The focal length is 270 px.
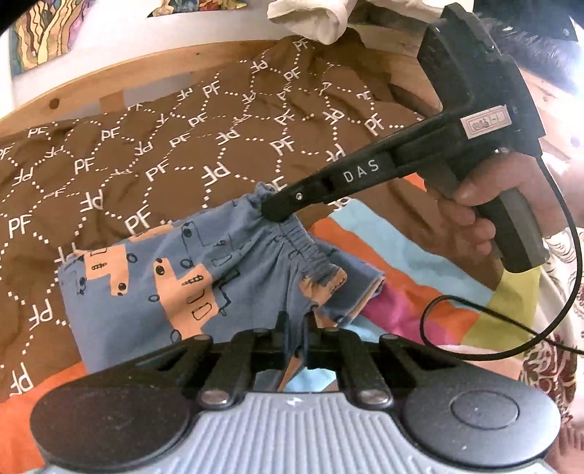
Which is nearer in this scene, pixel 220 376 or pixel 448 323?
pixel 220 376

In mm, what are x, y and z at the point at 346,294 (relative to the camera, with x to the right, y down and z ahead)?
(40, 33, 208)

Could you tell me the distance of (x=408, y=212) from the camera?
0.300 meters

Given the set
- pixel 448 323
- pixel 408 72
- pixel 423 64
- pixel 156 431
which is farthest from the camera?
pixel 408 72

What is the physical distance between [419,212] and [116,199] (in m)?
0.357

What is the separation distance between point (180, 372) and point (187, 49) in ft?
1.788

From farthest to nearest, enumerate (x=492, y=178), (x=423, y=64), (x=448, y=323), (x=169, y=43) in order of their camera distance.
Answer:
(x=169, y=43), (x=448, y=323), (x=423, y=64), (x=492, y=178)

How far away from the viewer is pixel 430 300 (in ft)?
0.764

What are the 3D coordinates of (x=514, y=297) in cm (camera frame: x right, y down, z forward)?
(23.3, 4.7, 21.4)

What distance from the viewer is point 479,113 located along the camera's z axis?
9.7 centimetres

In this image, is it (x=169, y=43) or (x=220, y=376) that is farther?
(x=169, y=43)

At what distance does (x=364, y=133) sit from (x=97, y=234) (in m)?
0.373

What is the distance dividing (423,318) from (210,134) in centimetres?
33.5

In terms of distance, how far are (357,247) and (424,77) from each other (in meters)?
0.471

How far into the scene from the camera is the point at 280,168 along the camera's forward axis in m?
0.319

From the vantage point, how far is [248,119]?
0.371m

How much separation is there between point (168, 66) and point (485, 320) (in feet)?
2.010

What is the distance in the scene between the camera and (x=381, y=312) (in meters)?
0.214

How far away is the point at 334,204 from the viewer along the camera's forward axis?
0.315 m

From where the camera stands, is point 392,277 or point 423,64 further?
point 392,277

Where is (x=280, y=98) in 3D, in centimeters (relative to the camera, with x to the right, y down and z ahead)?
(-2.4, -25.1, 39.0)

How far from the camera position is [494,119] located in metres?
0.095

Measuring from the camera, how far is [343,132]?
1.143 feet
